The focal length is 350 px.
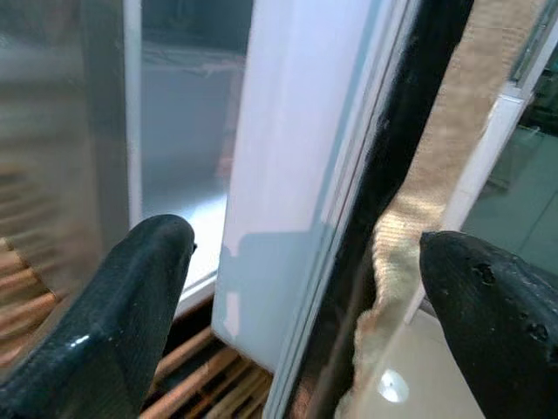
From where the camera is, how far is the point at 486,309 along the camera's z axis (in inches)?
2.90

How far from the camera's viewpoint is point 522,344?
0.211 ft

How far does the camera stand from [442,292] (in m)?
0.09

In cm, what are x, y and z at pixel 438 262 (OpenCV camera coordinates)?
(4.1, 1.5, 9.2)

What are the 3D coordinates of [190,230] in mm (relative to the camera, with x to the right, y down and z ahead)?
(-25, 7, 99)

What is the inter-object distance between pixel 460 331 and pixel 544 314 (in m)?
0.02

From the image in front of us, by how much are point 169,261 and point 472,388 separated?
0.07 metres

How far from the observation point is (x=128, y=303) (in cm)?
6.3

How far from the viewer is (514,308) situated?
0.07m

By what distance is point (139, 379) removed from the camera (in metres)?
0.07

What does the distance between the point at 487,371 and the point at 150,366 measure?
69mm

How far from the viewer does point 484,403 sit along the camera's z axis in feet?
0.25

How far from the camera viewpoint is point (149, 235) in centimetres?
8.2

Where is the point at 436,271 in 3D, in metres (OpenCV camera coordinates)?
(0.041, 0.017, 0.093)

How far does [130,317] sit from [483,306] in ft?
0.23

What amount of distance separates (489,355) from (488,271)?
1.7cm

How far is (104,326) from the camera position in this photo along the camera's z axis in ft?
0.19

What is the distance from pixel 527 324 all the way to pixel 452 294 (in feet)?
0.07
